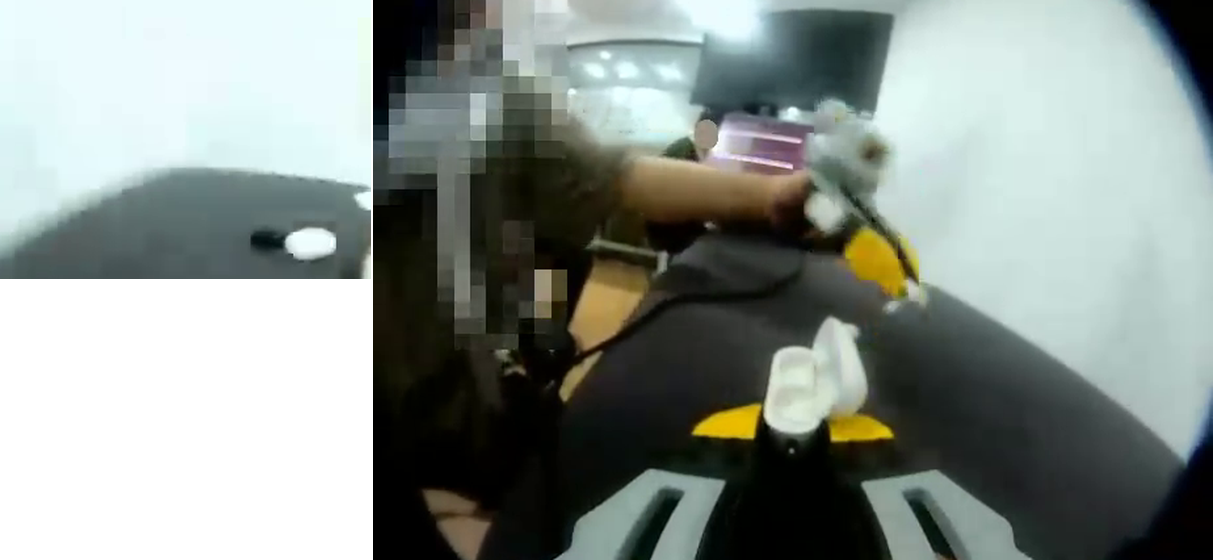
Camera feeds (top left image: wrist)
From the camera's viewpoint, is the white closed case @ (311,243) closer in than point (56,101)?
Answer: Yes
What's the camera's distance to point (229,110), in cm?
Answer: 81.7cm
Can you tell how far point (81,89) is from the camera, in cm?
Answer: 61.8cm
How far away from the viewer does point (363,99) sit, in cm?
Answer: 60.0cm
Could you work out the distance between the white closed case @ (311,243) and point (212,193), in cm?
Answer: 29.7cm
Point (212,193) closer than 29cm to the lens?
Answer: No
